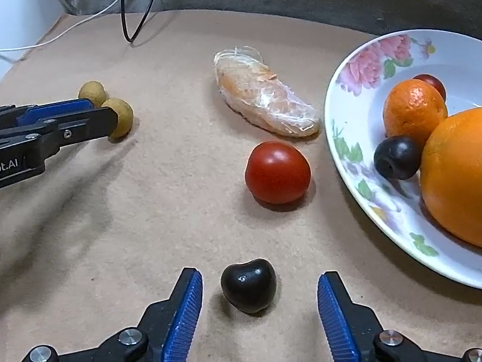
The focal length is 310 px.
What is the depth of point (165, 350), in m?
0.071
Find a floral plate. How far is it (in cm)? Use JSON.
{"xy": [476, 72], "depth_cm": 16.4}
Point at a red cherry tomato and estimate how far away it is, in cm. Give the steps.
Position in the image: (278, 170)
Opposite edges: (247, 165), (309, 182)
Size in the image = √((309 − 247)² + (182 − 165)²) = 64 px
Actual size ≈ 3.1 cm
Distance from the camera = focal length × actual size / size in the image = 310 × 3.1 / 64 = 15.0 cm
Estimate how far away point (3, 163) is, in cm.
10.2
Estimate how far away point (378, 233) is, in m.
0.145
